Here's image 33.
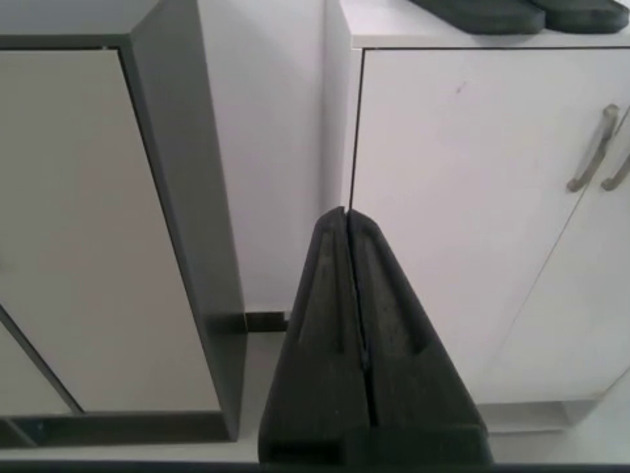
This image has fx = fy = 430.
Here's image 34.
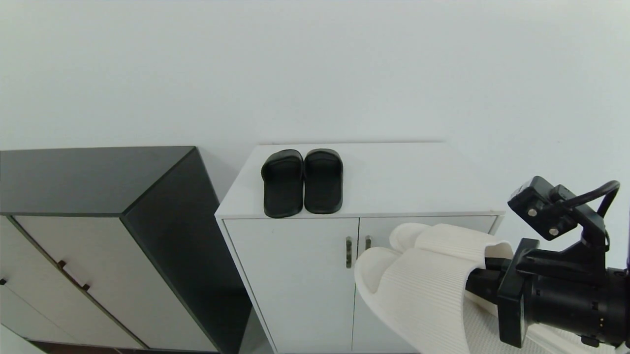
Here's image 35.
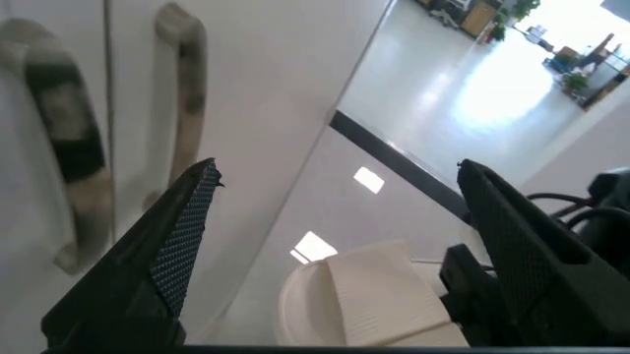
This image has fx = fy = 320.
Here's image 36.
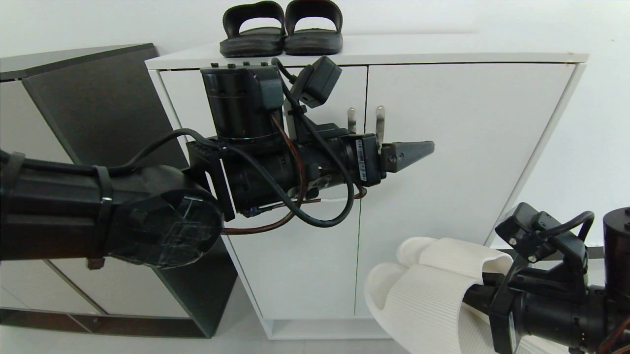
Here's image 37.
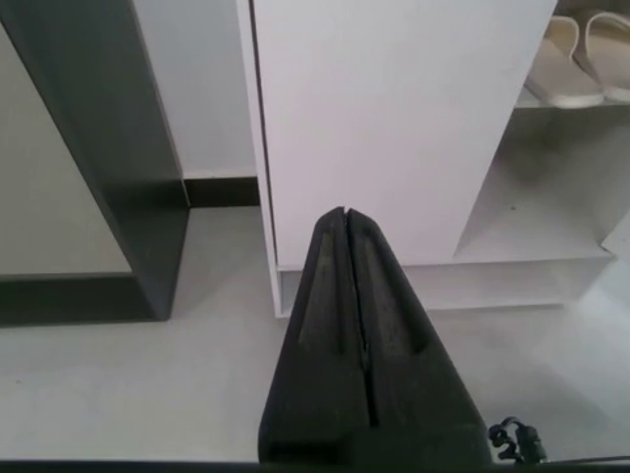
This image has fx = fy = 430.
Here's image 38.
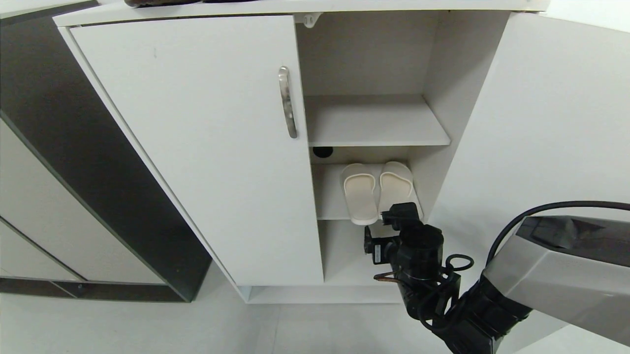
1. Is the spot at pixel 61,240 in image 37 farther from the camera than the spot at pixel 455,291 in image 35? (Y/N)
Y
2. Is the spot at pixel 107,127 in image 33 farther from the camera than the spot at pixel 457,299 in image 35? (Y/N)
Y
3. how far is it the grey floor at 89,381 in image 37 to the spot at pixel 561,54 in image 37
27.5 inches
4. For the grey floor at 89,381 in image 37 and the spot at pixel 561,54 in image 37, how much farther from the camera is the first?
3.7 inches
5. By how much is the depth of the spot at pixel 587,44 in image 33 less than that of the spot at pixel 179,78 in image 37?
11.5 inches
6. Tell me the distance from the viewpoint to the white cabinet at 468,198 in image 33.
15.8 inches
